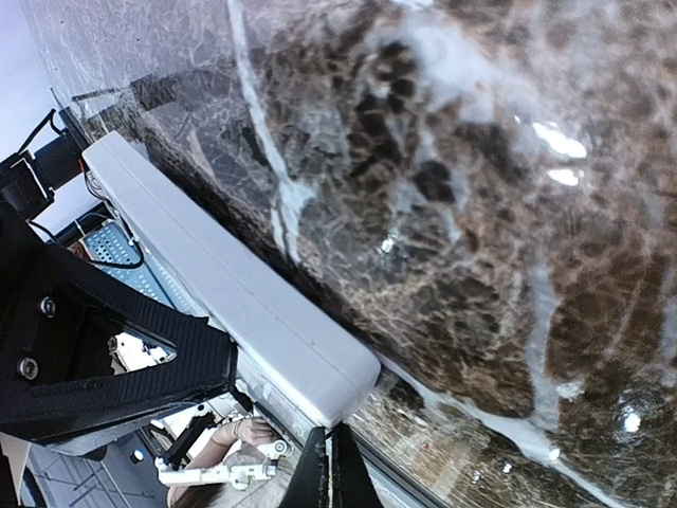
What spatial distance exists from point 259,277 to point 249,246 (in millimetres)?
19

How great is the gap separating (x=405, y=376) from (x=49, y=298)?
0.359ft

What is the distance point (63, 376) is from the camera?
0.092 metres

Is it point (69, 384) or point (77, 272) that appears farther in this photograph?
point (77, 272)

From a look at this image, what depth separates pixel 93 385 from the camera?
82mm

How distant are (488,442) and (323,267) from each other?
56 millimetres

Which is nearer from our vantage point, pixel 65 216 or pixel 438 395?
pixel 438 395

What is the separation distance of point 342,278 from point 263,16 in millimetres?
51

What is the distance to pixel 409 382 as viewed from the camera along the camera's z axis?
81 mm

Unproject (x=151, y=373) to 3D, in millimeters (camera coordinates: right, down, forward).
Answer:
(-50, 33, 90)

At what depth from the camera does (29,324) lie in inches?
3.32

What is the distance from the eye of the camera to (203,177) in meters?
0.100

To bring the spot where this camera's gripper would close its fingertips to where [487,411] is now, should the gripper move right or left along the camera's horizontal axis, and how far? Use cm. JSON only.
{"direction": "right", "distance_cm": 3.1}

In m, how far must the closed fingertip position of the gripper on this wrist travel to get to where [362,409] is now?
0.035

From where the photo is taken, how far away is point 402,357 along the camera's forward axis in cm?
7.6

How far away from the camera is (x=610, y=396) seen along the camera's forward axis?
0.036 metres

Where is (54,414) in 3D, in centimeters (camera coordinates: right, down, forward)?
(-7.6, 4.4, 7.4)

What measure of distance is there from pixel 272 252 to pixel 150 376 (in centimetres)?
5.0

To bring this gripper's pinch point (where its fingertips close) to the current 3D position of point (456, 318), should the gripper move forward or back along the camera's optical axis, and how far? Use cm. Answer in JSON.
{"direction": "back", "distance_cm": 4.0}

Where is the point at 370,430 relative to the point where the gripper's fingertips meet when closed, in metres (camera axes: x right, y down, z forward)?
(0.017, 0.022, 0.046)

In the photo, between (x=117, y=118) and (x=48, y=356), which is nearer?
(x=48, y=356)

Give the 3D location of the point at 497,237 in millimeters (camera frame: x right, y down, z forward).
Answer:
(19, -2, 39)

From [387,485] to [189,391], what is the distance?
171 mm

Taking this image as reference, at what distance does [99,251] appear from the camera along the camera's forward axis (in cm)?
64.6

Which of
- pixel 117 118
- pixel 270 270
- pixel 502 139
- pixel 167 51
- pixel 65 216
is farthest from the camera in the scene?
pixel 65 216

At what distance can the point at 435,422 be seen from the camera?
0.281 ft

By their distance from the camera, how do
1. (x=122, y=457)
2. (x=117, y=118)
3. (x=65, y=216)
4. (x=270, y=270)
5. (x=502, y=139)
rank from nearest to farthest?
1. (x=502, y=139)
2. (x=270, y=270)
3. (x=117, y=118)
4. (x=65, y=216)
5. (x=122, y=457)
